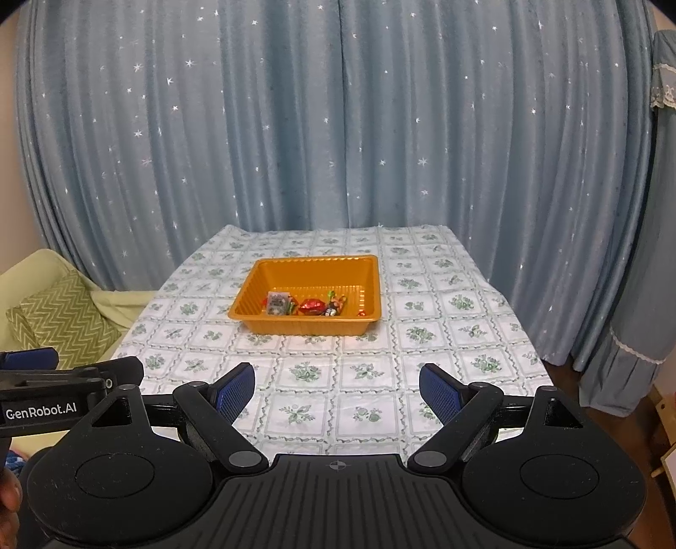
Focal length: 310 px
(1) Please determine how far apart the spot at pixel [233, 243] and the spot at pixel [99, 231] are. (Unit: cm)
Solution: 76.0
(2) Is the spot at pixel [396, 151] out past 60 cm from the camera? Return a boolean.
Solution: true
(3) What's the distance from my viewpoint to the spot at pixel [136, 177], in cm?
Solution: 96.3
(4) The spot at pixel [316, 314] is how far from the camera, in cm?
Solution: 60.5
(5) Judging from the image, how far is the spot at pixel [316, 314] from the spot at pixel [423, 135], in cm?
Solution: 67.0
